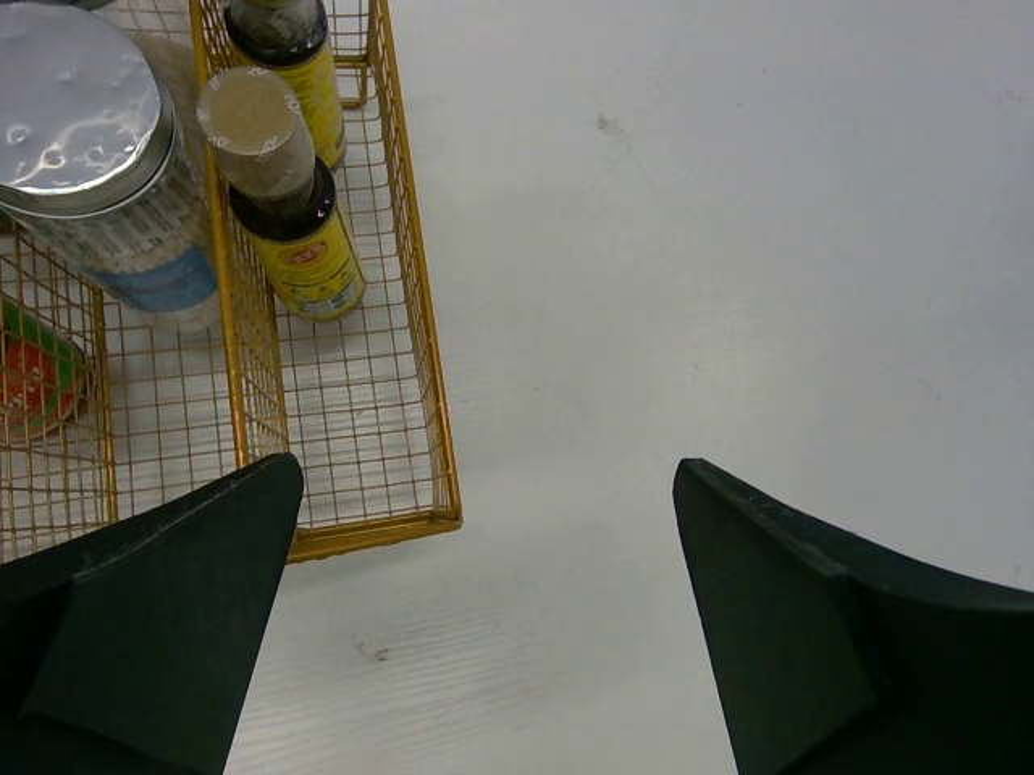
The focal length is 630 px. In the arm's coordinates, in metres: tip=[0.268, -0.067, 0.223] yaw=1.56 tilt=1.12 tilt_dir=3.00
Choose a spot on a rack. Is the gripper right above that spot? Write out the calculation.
Rack: pixel (181, 410)
Where the gripper would land: (404, 507)
Error right in the picture ≈ -0.119 m
Error up in the picture ≈ 0.049 m
Picture right, in the arm's axes = (cos(yaw), sin(yaw)) = (cos(1.56), sin(1.56)) = (0.011, 1.000)
Picture up, in the arm's axes = (-sin(yaw), cos(yaw)) = (-1.000, 0.011)
Move = error right · picture right + error up · picture up = -0.119 · (0.011, 1.000) + 0.049 · (-1.000, 0.011) = (-0.050, -0.118) m
Target = tip + move = (0.268, -0.067) + (-0.050, -0.118) = (0.218, -0.185) m
Length of the move = √((-0.050)² + (-0.118)²) = 0.128 m
Lined up (within 0.02 m)? 0.128 ≥ 0.02, so no
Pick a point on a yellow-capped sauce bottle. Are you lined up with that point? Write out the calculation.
Yellow-capped sauce bottle: pixel (249, 117)
Where the gripper would land: (404, 507)
Error right in the picture ≈ -0.064 m
Error up in the picture ≈ 0.099 m
Picture right, in the arm's axes = (cos(yaw), sin(yaw)) = (cos(1.56), sin(1.56)) = (0.011, 1.000)
Picture up, in the arm's axes = (-sin(yaw), cos(yaw)) = (-1.000, 0.011)
Move = error right · picture right + error up · picture up = -0.064 · (0.011, 1.000) + 0.099 · (-1.000, 0.011) = (-0.100, -0.063) m
Target = tip + move = (0.268, -0.067) + (-0.100, -0.063) = (0.168, -0.130) m
Length of the move = √((-0.100)² + (-0.063)²) = 0.118 m
Lined up (within 0.02 m)? 0.118 ≥ 0.02, so no
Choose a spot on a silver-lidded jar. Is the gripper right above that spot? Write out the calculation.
Silver-lidded jar: pixel (99, 178)
Where the gripper would land: (404, 507)
Error right in the picture ≈ -0.100 m
Error up in the picture ≈ 0.077 m
Picture right, in the arm's axes = (cos(yaw), sin(yaw)) = (cos(1.56), sin(1.56)) = (0.011, 1.000)
Picture up, in the arm's axes = (-sin(yaw), cos(yaw)) = (-1.000, 0.011)
Move = error right · picture right + error up · picture up = -0.100 · (0.011, 1.000) + 0.077 · (-1.000, 0.011) = (-0.078, -0.099) m
Target = tip + move = (0.268, -0.067) + (-0.078, -0.099) = (0.190, -0.166) m
Length of the move = √((-0.078)² + (-0.099)²) = 0.126 m
Lined up (within 0.02 m)? 0.126 ≥ 0.02, so no
